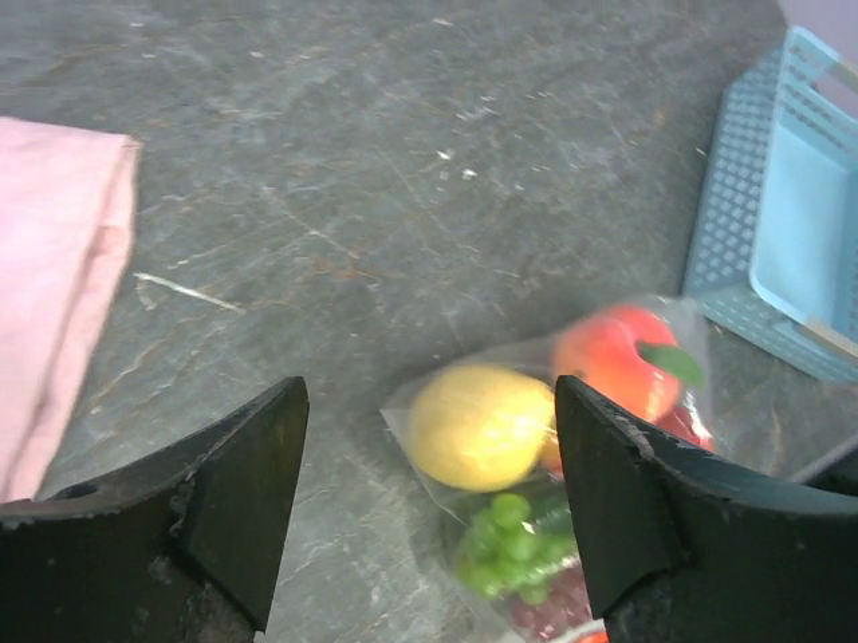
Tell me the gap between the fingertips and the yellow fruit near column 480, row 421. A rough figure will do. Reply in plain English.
Around 14 centimetres to the yellow fruit near column 480, row 421.

